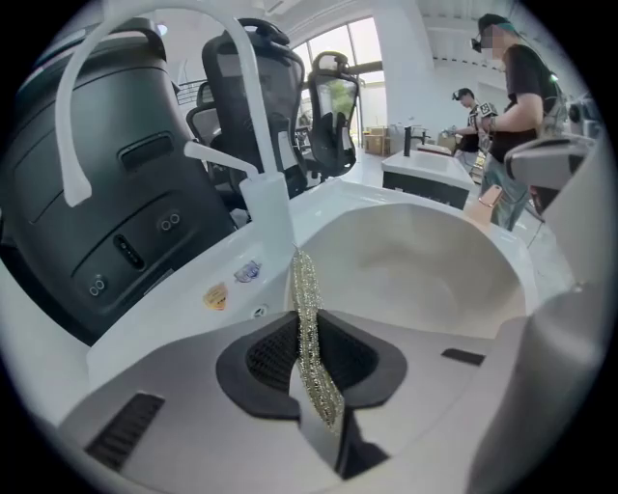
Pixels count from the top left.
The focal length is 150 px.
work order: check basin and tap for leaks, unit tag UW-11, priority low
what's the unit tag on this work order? the unit tag is UW-11.
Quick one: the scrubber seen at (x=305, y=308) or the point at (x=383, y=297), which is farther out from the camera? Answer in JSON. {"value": "point at (x=383, y=297)"}
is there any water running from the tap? no, the tap isn't running.
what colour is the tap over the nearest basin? white
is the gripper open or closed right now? it's closed, pinching a sparkly item between its jaws.
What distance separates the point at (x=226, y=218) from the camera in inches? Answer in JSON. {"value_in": 16.6}
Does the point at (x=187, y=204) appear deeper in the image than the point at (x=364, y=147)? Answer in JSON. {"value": false}
